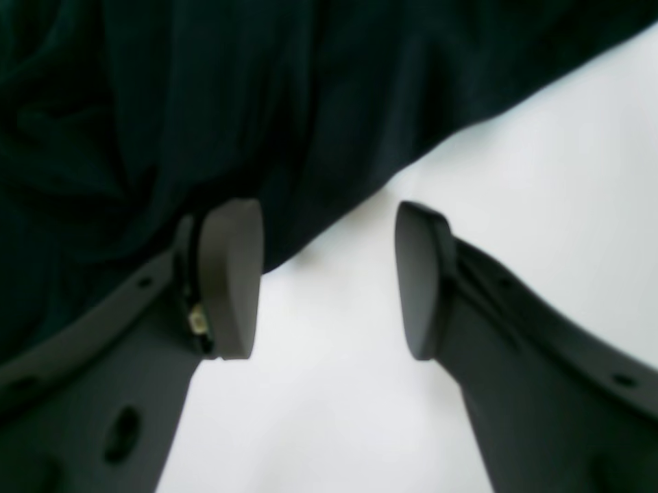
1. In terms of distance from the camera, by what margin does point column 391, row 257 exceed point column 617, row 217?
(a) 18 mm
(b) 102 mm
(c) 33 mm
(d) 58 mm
(c)
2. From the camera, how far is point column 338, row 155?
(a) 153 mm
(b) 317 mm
(a)
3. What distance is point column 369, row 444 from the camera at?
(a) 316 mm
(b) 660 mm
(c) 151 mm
(c)
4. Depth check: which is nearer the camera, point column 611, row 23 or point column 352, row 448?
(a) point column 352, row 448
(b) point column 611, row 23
(b)
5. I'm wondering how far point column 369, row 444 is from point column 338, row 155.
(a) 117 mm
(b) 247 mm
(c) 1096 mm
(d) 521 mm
(a)
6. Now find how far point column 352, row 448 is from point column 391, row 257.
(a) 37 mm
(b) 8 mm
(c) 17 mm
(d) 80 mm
(d)
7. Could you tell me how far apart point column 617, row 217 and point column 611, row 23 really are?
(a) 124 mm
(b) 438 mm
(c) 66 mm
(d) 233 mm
(c)
